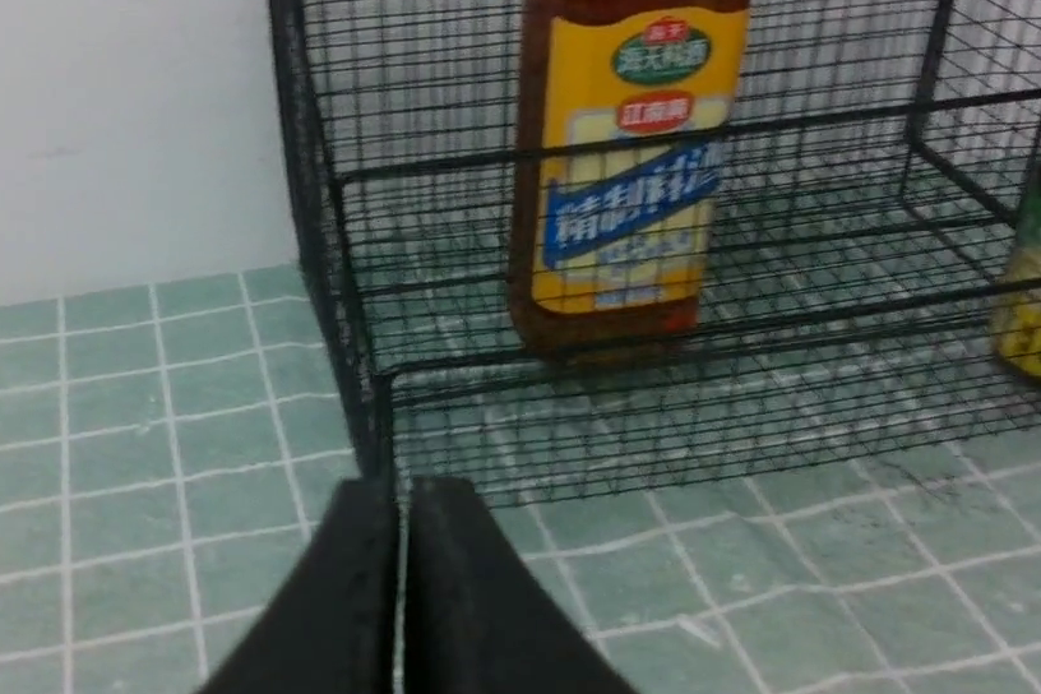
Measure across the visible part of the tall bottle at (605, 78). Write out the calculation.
Actual size: about 8.0 cm
Edges: (519, 73), (736, 87)
Size in the image = sqrt((736 - 519)^2 + (87 - 73)^2) = 217 px
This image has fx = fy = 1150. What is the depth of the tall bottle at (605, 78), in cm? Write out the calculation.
Depth = focal length * actual size / size in the image = 1150 * 8.0 / 217 = 42.4 cm
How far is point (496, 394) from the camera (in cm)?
54.2
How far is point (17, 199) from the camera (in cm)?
57.8
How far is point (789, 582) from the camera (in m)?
0.452
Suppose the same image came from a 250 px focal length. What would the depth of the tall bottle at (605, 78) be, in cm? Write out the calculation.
Depth = focal length * actual size / size in the image = 250 * 8.0 / 217 = 9.2 cm
